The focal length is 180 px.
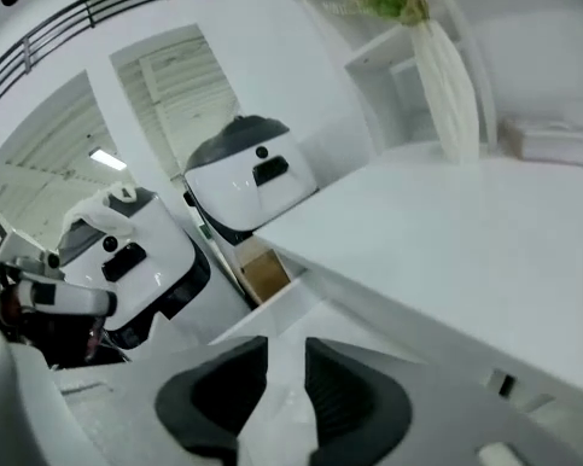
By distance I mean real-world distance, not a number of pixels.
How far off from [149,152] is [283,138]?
1.052 metres

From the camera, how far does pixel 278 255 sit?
1.190ft

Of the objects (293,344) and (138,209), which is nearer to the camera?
(293,344)

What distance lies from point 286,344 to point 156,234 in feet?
1.987

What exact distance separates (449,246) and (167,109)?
3.481 meters

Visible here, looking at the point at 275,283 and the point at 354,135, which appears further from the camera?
the point at 354,135

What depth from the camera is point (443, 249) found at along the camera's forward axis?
0.376 feet

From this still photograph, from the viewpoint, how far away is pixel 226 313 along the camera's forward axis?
2.484ft

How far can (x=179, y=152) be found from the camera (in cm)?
330.1

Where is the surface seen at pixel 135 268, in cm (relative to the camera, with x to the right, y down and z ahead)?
(-56.9, 12.0, 53.4)

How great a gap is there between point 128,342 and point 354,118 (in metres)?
1.247

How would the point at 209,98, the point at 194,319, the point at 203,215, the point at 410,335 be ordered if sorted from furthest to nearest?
the point at 209,98, the point at 203,215, the point at 194,319, the point at 410,335

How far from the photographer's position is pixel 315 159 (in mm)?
1026

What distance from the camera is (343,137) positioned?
786 mm

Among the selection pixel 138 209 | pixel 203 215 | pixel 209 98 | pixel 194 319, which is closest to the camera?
pixel 138 209

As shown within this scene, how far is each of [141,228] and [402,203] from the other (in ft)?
2.465

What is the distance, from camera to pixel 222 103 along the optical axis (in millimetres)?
2794

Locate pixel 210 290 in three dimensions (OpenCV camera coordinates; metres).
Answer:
(-0.350, 0.244, 0.721)

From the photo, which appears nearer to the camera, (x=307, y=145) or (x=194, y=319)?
(x=194, y=319)

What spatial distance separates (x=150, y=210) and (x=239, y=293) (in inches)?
22.44

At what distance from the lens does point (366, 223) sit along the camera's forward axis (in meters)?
0.195

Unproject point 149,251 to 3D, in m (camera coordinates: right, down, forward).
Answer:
(-0.522, 0.060, 0.563)

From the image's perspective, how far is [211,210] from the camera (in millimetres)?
763
